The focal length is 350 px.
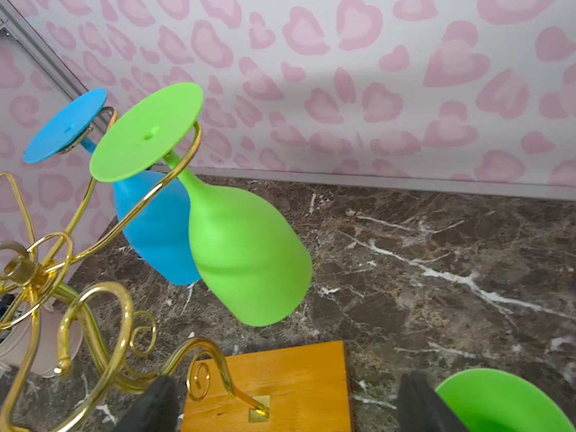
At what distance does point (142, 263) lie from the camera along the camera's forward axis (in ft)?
2.171

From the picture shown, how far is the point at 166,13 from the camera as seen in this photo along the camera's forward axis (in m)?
0.492

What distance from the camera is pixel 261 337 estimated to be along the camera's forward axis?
485 mm

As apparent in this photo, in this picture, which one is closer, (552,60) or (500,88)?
(552,60)

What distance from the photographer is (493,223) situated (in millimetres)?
446

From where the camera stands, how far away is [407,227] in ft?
1.606

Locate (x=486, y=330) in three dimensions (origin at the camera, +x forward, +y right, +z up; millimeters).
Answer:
(384, 217, -116)

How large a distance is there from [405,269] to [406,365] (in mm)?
112

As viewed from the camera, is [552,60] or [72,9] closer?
[552,60]

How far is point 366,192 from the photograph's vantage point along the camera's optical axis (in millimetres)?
553

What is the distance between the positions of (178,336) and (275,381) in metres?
0.195

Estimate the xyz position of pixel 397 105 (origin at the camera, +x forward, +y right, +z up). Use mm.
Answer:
(461, 149, 140)

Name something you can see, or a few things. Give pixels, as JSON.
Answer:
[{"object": "wine glass rack", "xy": [29, 268]}]

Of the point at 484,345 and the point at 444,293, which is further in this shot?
the point at 444,293

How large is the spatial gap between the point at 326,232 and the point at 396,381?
21.7 cm

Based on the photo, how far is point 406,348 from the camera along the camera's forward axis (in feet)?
1.330

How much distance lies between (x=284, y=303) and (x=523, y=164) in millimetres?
388

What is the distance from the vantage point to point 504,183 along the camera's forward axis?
48.8cm
